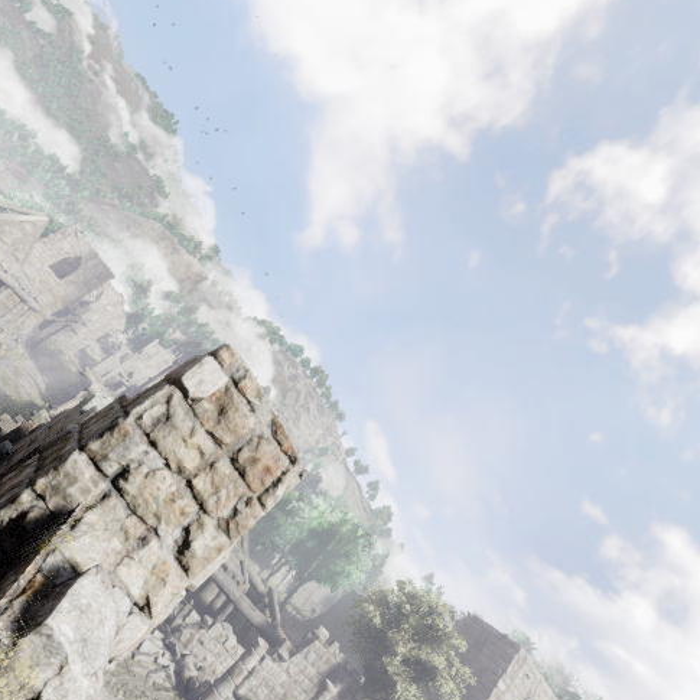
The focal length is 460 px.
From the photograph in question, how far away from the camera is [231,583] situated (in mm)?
20243

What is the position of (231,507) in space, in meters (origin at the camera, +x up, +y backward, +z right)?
(-1.22, -3.63, -0.92)

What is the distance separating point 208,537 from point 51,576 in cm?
109

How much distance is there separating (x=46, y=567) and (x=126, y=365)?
73.1 m

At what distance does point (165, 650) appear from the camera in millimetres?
16037

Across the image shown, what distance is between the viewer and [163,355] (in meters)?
71.1

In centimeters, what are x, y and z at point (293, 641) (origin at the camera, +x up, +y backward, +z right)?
(-1859, -2993, -363)

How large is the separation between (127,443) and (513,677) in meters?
31.0

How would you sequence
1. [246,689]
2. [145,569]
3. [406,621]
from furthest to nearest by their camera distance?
[406,621] → [246,689] → [145,569]

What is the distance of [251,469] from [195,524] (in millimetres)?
555

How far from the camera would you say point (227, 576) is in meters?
20.2

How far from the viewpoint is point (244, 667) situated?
15.4 metres

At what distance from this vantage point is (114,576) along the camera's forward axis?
308cm

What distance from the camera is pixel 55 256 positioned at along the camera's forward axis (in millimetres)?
43857

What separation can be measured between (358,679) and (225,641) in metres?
6.76

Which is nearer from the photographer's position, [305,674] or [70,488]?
[70,488]

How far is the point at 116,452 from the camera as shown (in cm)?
325

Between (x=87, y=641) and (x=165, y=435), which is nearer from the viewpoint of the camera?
(x=87, y=641)

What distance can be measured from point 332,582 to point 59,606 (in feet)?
102

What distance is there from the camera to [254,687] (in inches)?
724

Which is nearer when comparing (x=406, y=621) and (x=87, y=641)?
(x=87, y=641)

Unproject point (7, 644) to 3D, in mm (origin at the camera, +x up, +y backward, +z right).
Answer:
(-1427, -2288, -1660)

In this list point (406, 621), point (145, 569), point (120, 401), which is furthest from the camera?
point (406, 621)
